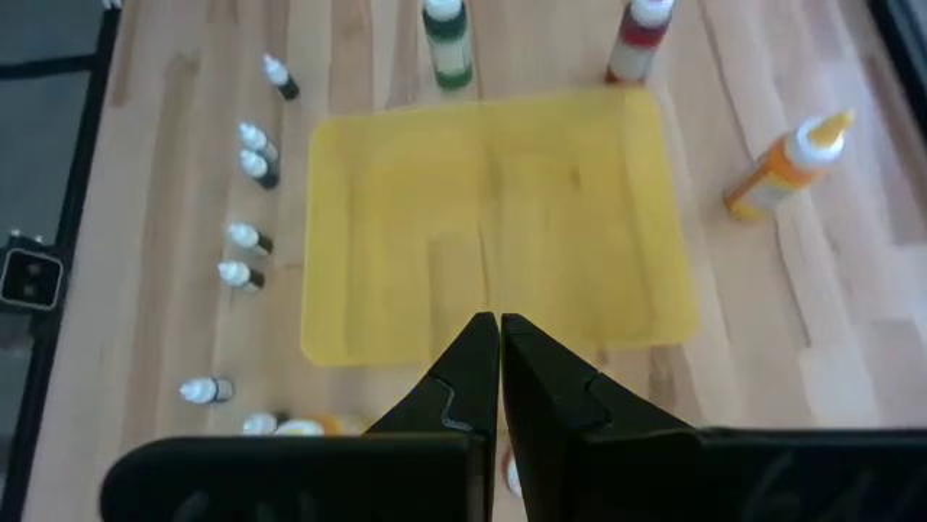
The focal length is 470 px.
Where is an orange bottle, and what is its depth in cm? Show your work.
Pixel: (806, 150)
Edges: (773, 144), (811, 182)
Span in pixels = sqrt((811 - 773)**2 + (182 - 144)**2) = 54 px
True span ~ 3.4 cm
Distance from the camera = focal length * true span / span in pixels = 470 * 3.4 / 54 = 29.6 cm
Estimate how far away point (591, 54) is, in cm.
43.1
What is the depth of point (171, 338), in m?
0.387
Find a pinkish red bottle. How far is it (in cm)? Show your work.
Pixel: (642, 35)
Edges: (618, 34), (657, 47)
Span in pixels = sqrt((657 - 618)**2 + (47 - 34)**2) = 41 px
True span ~ 3.1 cm
Distance from the camera = focal length * true span / span in pixels = 470 * 3.1 / 41 = 35.5 cm
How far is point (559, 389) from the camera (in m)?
0.071
